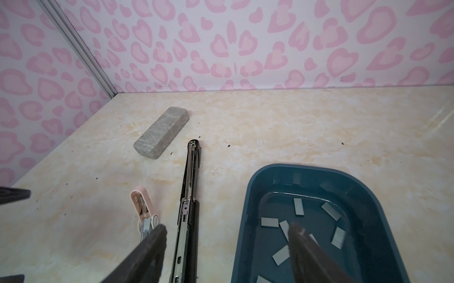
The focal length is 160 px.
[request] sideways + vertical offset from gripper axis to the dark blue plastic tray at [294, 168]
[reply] 11.0cm right, then 5.9cm down
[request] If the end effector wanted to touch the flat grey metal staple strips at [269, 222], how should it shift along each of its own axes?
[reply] 7.3cm right, then 13.5cm down, then 11.1cm forward
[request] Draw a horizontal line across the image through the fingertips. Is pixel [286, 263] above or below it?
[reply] below
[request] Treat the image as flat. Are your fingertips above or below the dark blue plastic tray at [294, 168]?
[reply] below
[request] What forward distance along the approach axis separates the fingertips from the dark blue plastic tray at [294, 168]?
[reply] roughly 14.1cm
